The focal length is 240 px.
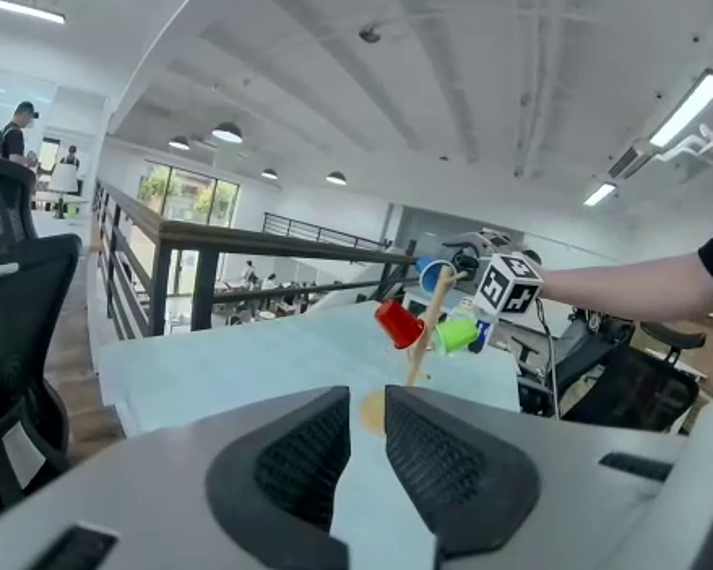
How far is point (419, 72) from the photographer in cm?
301.1

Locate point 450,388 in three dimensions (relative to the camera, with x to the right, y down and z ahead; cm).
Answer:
(27.2, 30.8, 66.9)

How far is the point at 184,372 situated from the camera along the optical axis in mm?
451

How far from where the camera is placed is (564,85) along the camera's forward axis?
1.92m

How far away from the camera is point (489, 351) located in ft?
3.47

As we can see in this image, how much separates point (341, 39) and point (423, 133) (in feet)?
9.96

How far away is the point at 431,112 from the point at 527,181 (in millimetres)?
2903

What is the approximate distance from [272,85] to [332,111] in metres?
1.48

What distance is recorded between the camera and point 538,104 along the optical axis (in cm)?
235.8

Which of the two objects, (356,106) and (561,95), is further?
(356,106)

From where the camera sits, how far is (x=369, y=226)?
268.85 inches

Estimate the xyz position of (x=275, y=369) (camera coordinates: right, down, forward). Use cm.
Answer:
(-19.6, 20.6, 57.3)

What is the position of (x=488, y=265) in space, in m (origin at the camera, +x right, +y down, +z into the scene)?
(0.215, -0.030, 0.372)

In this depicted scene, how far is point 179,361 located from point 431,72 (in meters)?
4.30

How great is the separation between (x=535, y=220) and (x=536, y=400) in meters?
5.39

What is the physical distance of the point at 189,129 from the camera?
16.722ft

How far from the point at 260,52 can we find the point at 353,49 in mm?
1563

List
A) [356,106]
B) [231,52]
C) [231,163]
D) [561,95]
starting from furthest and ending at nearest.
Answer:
[231,163], [356,106], [231,52], [561,95]

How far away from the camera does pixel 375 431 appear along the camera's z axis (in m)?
0.45

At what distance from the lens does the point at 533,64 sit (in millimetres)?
1727

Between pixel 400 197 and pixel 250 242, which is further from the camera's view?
pixel 400 197

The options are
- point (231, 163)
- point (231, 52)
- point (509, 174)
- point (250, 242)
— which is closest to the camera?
point (250, 242)

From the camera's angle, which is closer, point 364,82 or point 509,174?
point 364,82
